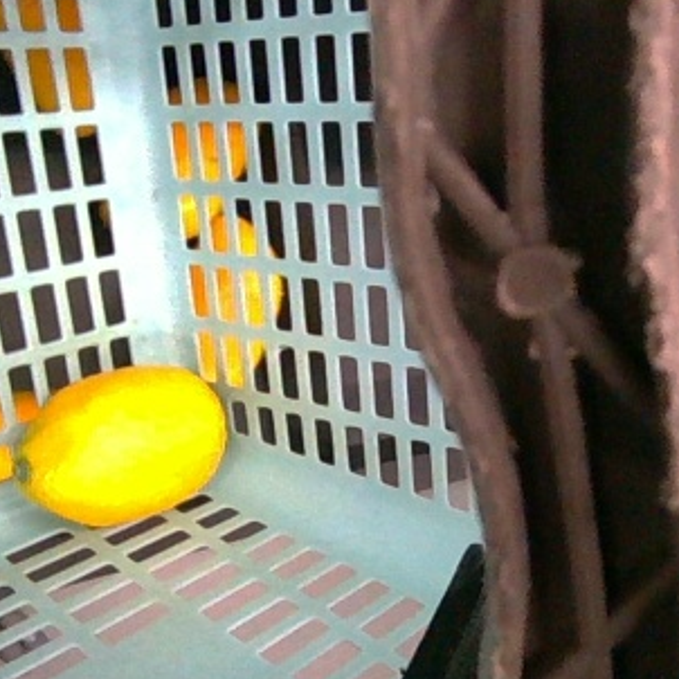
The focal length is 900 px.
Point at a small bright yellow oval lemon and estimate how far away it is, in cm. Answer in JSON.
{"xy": [124, 444], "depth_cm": 31.4}
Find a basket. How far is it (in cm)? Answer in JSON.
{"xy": [88, 32], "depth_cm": 31.5}
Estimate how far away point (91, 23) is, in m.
0.315
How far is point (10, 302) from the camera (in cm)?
31.4
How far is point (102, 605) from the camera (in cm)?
29.4
